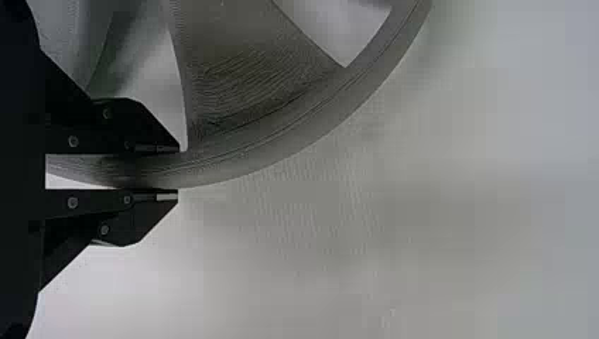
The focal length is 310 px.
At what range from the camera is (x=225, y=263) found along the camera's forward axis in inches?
7.66

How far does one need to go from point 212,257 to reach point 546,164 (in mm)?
222

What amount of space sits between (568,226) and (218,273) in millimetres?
227

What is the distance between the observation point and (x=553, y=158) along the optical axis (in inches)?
7.63

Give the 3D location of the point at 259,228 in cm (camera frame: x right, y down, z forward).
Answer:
(-2.7, 3.5, 19.4)

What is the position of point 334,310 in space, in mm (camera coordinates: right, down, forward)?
(21, 88, 194)

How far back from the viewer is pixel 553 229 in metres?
0.194

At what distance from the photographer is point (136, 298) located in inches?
7.67

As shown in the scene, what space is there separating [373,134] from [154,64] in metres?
0.150

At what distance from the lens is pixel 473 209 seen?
0.637 feet

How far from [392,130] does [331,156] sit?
42mm

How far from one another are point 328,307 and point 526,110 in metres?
0.179

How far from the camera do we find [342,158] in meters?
0.194

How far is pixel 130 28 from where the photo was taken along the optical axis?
0.198 metres

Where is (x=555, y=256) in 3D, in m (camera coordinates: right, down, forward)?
(0.164, 0.054, 0.194)

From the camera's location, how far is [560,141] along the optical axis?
0.194 meters

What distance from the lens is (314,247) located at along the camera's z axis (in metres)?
0.194

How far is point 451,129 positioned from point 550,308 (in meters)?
0.133
